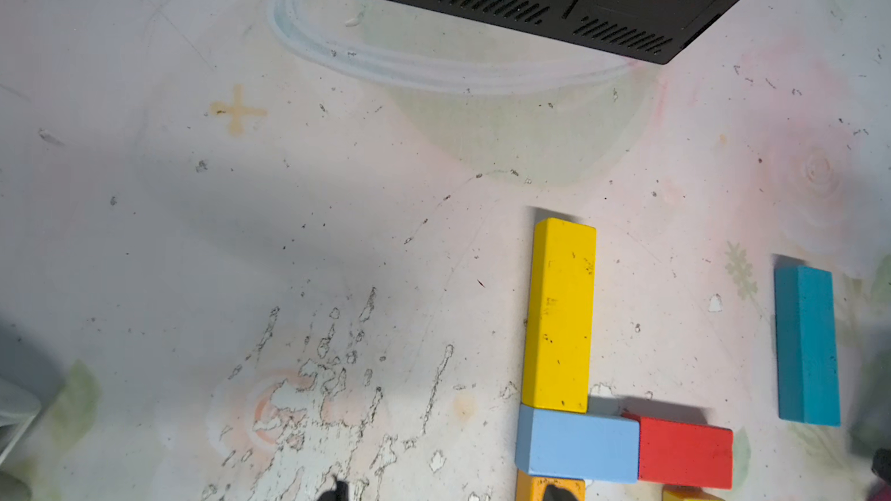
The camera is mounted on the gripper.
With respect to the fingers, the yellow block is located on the right.
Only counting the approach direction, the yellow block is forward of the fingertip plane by 3.9 inches.
